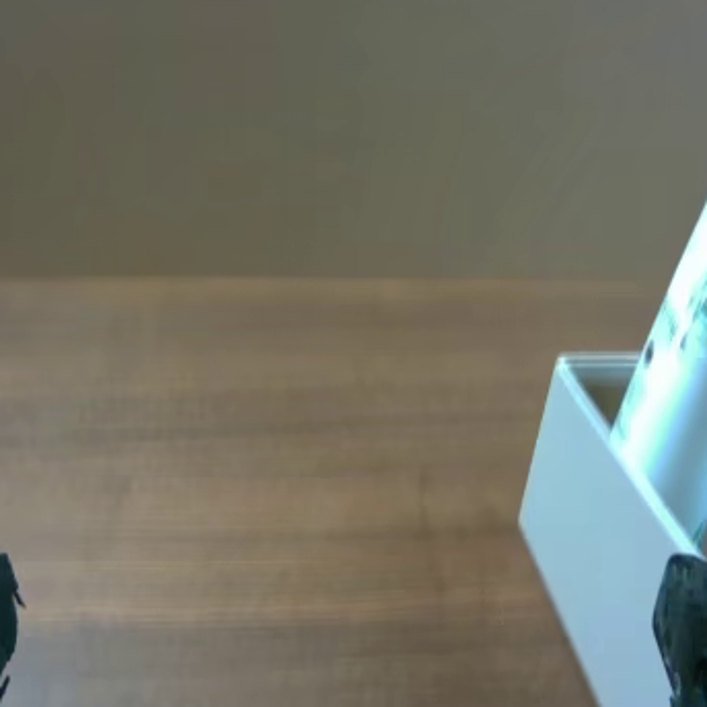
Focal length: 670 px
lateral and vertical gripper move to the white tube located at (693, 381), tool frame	0.122 meters to the right and 0.037 meters down
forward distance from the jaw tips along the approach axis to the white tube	0.130 meters
